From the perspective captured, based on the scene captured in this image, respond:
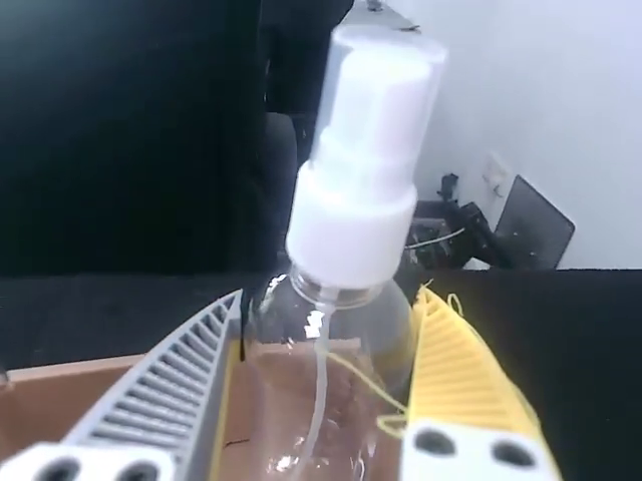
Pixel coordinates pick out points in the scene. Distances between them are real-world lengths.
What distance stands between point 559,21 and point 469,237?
1.981 ft

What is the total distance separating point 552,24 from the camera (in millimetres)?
1131

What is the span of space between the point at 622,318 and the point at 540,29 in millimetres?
1132

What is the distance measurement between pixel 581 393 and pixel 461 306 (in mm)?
80

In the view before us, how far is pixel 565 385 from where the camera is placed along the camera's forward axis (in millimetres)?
243

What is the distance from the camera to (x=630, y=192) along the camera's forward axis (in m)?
0.896

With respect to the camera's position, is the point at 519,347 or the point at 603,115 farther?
the point at 603,115

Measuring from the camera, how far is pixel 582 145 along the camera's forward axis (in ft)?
3.373

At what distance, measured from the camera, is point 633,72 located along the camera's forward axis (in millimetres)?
885

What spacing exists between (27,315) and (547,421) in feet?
0.922

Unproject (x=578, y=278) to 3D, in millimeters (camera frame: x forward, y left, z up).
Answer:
(329, -193, -31)

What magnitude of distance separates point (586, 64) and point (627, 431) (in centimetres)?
103.2

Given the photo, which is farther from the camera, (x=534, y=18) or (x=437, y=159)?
(x=437, y=159)

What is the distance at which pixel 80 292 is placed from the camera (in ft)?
0.921

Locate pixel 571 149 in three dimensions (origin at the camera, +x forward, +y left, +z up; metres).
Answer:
(1.066, -0.609, 0.196)

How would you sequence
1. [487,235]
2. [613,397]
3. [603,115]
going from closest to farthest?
[613,397]
[603,115]
[487,235]

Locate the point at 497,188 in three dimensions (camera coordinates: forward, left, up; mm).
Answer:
(1379, -566, 137)

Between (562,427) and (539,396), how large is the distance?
0.063 feet

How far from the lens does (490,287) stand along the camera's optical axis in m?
0.314

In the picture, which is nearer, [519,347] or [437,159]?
[519,347]

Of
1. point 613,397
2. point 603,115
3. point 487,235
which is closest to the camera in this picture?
point 613,397

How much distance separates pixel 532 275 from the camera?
0.329m

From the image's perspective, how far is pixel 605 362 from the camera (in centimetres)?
26.0
